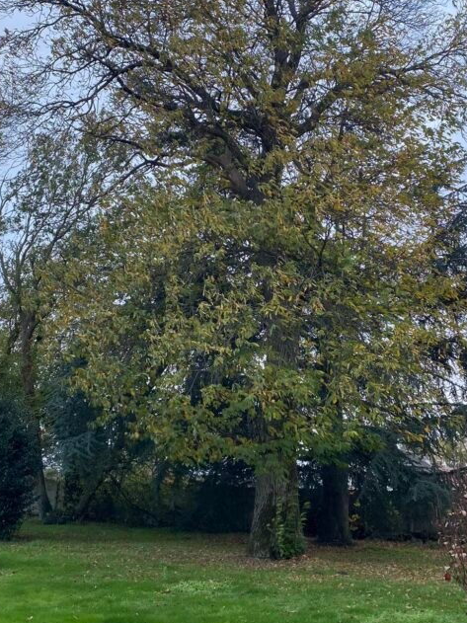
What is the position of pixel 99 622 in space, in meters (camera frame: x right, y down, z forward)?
(-1.33, 3.10, 8.65)

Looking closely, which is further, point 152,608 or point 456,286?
point 456,286

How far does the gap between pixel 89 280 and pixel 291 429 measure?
4.08m

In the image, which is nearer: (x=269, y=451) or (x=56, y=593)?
(x=56, y=593)

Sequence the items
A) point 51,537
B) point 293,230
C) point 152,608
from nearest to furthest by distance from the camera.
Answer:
point 152,608 → point 293,230 → point 51,537

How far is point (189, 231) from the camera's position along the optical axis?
12.1 meters

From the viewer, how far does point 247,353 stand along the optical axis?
454 inches

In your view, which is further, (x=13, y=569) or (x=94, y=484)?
(x=94, y=484)

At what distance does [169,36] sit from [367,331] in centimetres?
583

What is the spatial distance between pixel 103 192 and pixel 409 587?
8367mm

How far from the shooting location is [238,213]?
40.1ft

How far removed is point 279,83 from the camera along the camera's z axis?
14284 mm

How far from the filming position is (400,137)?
12904 millimetres

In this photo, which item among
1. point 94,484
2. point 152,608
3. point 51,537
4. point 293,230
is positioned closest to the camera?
point 152,608

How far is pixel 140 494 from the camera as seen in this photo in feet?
72.4

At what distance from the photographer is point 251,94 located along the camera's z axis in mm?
13822

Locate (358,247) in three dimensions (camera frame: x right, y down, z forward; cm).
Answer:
(179, -92, 1220)

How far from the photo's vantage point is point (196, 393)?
13419 mm

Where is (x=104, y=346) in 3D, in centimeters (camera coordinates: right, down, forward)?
(-191, 51, 1284)

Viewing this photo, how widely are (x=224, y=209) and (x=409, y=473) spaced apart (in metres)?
7.68

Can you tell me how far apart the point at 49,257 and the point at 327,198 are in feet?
28.4

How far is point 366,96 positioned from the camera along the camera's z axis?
13240mm

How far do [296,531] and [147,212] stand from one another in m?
5.76
